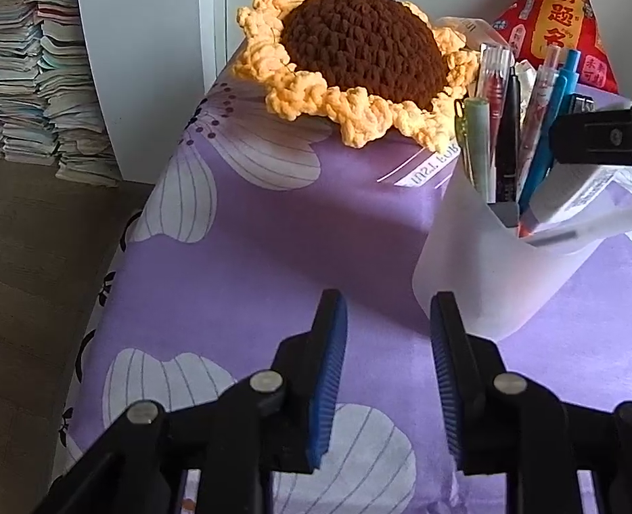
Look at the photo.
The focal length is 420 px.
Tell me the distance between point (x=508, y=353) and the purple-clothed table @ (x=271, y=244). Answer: 15.0 cm
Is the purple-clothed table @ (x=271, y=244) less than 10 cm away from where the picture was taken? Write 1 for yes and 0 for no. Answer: 0
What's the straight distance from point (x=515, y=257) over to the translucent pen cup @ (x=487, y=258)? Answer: 1.2 cm
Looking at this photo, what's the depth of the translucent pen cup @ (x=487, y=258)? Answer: 15.7 cm
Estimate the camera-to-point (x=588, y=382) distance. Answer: 19.7 cm
